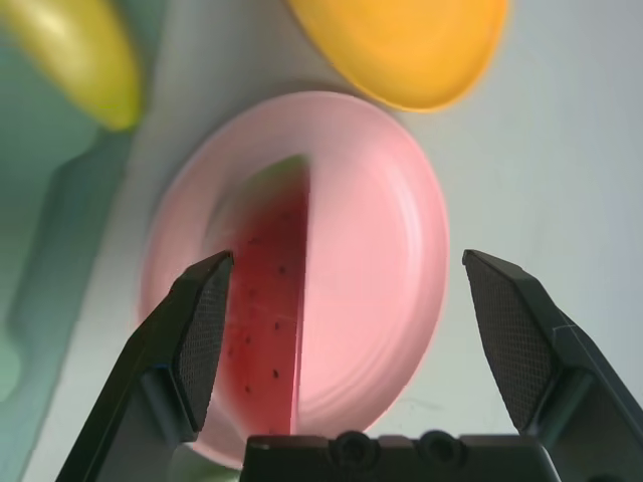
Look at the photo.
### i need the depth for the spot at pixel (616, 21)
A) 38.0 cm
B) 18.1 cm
A

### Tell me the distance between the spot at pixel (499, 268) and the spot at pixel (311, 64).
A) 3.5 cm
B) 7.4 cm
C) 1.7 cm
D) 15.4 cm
D

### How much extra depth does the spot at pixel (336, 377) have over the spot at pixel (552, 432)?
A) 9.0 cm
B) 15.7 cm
B

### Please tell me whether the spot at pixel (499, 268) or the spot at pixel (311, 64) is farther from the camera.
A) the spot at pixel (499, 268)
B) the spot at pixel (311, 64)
B

